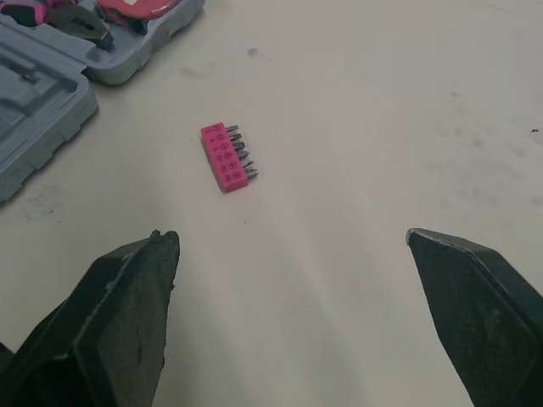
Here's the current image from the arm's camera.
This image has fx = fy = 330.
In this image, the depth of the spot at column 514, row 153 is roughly 22.5 cm.
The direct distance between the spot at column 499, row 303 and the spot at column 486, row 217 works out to 16.9 cm.
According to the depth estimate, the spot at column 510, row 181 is 21.5 cm from the camera.
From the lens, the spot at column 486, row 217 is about 20.3 cm away.
